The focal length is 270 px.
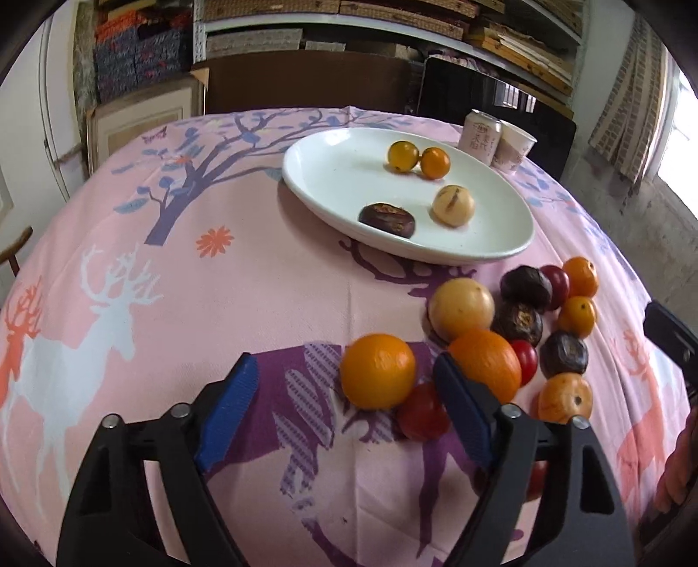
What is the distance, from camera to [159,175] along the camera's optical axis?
0.843 feet

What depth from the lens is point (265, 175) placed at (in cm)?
25.7

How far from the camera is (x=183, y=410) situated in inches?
2.66

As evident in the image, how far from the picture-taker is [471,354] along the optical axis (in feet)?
0.377

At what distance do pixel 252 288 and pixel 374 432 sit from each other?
11.4 cm

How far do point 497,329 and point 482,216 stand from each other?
0.145 meters

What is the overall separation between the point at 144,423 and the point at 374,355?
0.098 m

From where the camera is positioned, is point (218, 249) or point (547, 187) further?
point (547, 187)

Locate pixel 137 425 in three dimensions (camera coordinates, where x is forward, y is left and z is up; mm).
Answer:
(62, 71, -47)

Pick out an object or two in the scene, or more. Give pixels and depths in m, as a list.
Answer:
- red fruit [420,412]: 0.107 m
- orange [378,370]: 0.111 m

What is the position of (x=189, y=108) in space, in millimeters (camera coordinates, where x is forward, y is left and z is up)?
(750, 613, 705)

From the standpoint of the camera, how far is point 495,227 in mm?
237

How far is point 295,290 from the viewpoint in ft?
0.557

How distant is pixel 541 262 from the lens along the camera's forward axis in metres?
0.229

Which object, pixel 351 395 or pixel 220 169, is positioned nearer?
pixel 351 395

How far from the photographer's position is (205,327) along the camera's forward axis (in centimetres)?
14.5

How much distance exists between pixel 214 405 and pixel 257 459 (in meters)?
0.052

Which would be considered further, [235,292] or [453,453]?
[235,292]
